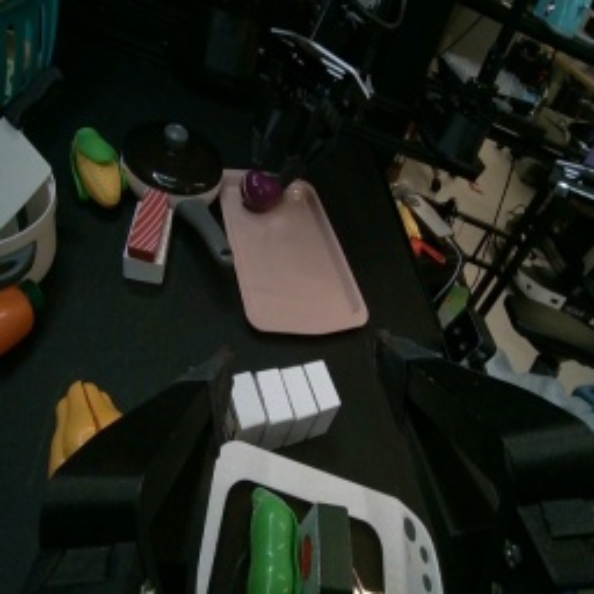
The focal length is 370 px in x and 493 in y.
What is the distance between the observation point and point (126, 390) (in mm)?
284

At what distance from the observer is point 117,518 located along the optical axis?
6.8 cm

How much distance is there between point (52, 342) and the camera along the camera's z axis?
0.939 feet

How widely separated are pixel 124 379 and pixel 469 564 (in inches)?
10.47

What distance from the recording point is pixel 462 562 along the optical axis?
0.10 metres

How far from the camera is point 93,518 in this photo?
6.8cm

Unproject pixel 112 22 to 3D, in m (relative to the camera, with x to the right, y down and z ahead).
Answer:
(-0.310, -0.348, 0.601)

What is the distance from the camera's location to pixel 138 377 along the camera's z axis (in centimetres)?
29.3

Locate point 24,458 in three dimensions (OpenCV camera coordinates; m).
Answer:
(-0.182, 0.079, 0.240)

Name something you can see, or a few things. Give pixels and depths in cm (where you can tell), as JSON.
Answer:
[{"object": "carrot", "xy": [12, 319], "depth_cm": 26.1}, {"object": "black pan", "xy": [182, 161]}, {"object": "white sliced block", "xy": [284, 402]}]

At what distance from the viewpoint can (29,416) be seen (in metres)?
0.25

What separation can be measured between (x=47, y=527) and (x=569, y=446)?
0.10 meters

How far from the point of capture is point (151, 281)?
0.35 metres
